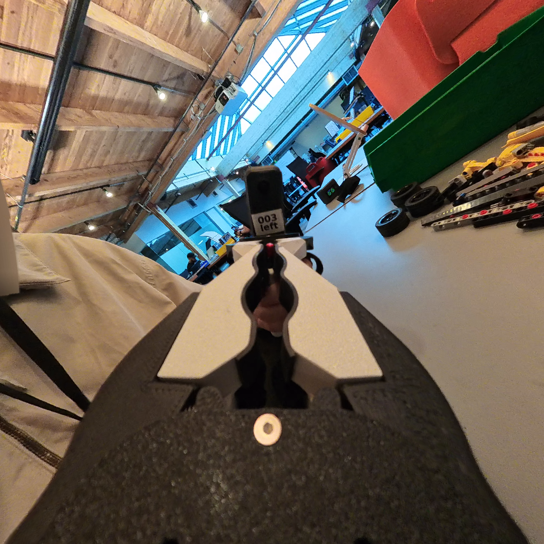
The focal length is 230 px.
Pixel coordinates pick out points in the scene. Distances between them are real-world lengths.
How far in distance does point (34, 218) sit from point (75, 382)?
5436 mm

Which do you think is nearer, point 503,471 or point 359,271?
point 503,471

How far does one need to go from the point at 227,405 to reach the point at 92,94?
15.069ft

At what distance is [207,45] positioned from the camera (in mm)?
3759

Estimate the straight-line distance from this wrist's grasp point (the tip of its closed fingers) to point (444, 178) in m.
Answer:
0.38

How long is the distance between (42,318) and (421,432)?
1.206 ft

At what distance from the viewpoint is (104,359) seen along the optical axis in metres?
0.28

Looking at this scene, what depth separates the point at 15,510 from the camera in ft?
0.59

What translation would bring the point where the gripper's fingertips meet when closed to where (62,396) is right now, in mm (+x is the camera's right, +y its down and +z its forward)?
(-218, 145, 86)

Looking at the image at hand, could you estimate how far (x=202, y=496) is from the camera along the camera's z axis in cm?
4.1

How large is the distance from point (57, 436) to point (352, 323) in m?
0.30

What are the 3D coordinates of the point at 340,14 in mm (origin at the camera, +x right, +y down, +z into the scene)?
(1471, -5540, 4906)

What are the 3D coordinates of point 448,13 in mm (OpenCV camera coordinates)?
(338, -495, 437)

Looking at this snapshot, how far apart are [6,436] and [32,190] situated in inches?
182.11

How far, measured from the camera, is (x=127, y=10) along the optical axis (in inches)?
102.57

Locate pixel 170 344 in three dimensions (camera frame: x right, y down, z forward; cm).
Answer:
(-3.2, 2.3, 7.3)

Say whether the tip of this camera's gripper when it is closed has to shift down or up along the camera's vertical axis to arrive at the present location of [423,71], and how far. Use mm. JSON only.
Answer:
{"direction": "up", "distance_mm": 430}

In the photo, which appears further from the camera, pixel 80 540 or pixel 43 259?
pixel 43 259

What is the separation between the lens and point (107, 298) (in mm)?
319

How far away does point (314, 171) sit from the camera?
3017 millimetres

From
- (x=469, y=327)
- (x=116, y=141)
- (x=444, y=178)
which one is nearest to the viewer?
(x=469, y=327)

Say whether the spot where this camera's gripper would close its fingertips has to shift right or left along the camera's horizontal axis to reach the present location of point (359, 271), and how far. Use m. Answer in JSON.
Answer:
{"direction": "right", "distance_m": 0.129}

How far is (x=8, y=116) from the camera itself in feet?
8.06

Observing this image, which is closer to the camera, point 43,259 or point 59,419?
point 59,419

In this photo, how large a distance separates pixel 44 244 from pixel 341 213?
2.031 feet

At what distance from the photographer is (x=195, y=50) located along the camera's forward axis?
3.70m

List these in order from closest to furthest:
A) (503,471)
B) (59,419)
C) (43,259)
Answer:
(503,471)
(59,419)
(43,259)
